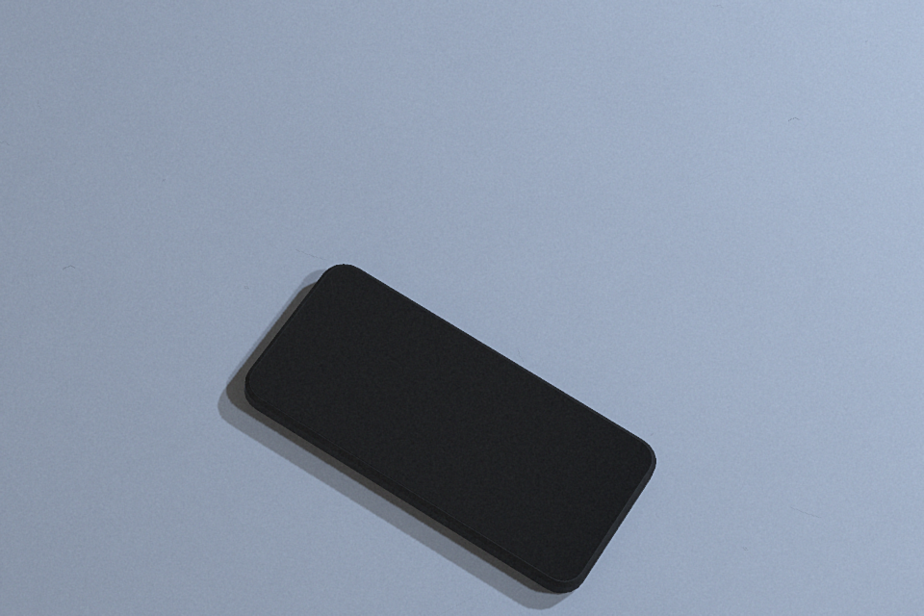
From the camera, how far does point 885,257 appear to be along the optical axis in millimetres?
1049

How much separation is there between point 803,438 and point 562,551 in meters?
0.107

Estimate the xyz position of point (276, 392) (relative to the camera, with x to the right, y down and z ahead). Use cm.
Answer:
(-6.6, 3.0, 97.7)

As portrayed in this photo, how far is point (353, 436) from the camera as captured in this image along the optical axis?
3.191ft

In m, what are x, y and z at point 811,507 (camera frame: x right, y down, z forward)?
(0.127, 0.072, 0.993)

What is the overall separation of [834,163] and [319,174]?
202 millimetres

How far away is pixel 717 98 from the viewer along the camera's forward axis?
1.075 meters

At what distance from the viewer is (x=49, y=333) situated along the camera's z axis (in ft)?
3.233

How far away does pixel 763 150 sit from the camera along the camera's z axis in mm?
1066

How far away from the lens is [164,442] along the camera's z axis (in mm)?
971

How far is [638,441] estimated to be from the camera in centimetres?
98.7

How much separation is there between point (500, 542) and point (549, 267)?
0.393ft

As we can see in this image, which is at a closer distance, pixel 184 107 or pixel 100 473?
pixel 100 473

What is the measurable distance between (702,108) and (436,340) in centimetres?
15.6

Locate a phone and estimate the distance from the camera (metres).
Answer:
[451, 427], 0.979 metres

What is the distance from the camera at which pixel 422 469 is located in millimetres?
970
